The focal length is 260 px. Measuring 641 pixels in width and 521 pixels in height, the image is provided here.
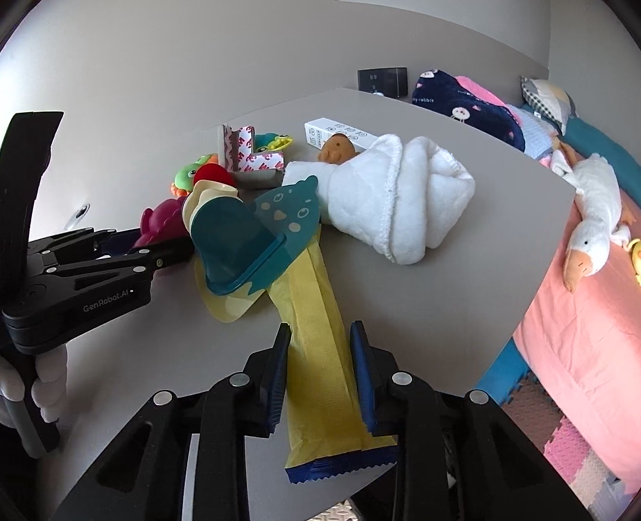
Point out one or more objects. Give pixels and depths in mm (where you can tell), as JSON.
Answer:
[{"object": "teal dinosaur-shaped bib", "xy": [238, 245], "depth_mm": 128}, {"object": "long yellow wrapper", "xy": [313, 320], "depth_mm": 108}, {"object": "rolled white towel", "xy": [397, 195], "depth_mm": 123}, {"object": "pink sheet", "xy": [594, 341]}, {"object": "grey table", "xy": [447, 278], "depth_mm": 144}]

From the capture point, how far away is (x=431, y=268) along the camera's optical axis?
0.150m

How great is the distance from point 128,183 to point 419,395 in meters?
0.430

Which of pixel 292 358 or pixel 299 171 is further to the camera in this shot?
pixel 299 171

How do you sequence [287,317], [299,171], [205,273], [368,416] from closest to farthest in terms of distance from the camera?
[368,416] < [287,317] < [205,273] < [299,171]

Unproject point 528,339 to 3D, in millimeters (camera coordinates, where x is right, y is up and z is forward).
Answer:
(678, -251, 605)

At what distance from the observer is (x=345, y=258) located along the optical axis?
162 millimetres

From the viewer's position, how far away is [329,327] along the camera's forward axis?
4.11 inches

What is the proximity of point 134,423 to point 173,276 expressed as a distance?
0.441 ft

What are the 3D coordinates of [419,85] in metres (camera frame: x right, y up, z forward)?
(0.246, 0.437, 0.501)

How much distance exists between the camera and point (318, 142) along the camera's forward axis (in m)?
0.257

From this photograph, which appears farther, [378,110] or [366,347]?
[378,110]

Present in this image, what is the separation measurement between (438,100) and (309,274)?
0.586 meters

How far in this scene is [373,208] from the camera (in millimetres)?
129

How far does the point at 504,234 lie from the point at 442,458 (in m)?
0.178

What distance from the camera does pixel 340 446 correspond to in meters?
0.075

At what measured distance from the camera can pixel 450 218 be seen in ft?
0.434

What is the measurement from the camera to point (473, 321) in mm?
123
